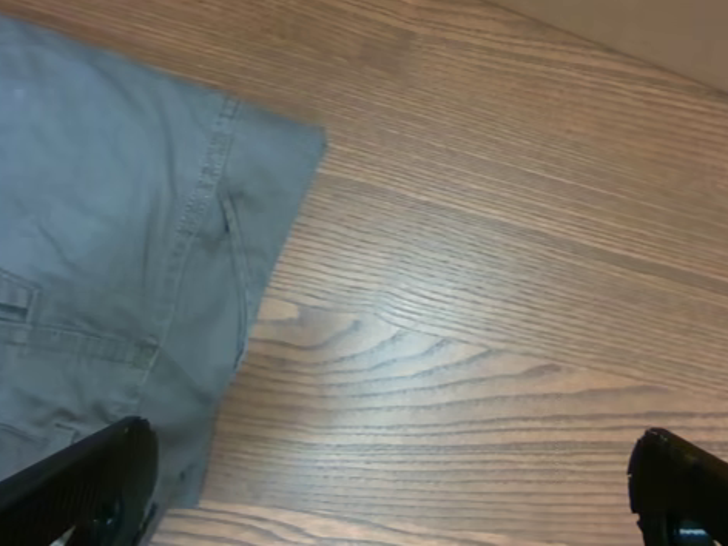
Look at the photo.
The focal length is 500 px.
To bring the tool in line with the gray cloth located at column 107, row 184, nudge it left.
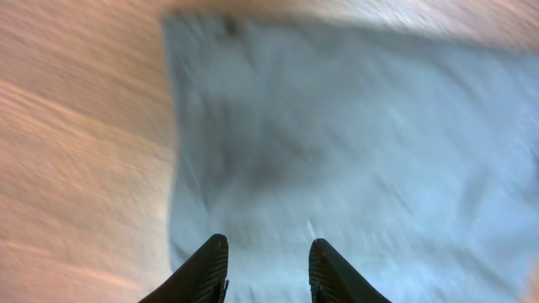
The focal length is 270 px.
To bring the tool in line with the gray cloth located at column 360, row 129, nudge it right.
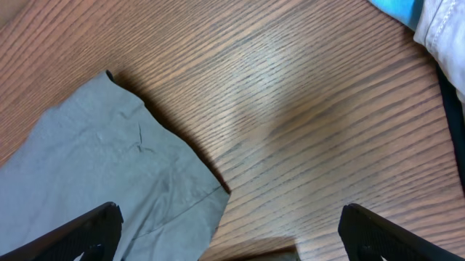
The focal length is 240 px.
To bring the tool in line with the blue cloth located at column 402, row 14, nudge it right.
